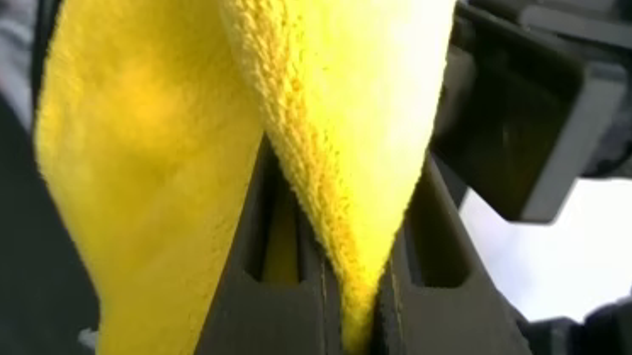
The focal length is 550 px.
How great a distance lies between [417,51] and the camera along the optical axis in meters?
0.075

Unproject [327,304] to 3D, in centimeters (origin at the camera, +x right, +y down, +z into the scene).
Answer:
(0.1, 1.7, 7.8)

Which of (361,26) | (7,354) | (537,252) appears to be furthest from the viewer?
(537,252)

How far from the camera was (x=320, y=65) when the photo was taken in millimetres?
73

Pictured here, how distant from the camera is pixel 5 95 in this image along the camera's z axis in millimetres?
301

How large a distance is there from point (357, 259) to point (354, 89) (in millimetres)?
24

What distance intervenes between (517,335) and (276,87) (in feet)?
0.151

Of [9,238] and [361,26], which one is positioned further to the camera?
[9,238]

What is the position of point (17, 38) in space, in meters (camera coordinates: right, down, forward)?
(-0.164, -0.076, 0.285)

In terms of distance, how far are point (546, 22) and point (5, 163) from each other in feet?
0.910

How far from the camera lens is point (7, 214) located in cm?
29.1

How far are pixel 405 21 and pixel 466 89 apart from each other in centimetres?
11.4

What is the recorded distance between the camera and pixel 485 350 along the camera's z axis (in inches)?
2.91

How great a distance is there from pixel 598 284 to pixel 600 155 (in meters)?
0.636

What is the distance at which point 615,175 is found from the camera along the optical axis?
0.697 ft

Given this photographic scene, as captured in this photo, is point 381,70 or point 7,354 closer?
point 381,70

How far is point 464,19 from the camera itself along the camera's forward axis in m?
0.184

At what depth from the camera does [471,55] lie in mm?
180

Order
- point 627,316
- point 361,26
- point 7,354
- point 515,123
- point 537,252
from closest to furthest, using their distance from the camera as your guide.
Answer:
point 361,26 < point 515,123 < point 7,354 < point 627,316 < point 537,252

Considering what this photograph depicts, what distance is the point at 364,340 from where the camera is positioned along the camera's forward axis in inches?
3.31

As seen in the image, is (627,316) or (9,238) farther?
(627,316)

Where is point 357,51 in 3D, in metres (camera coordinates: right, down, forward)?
(0.005, -0.017, 0.072)

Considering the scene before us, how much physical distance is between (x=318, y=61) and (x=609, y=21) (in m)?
0.150
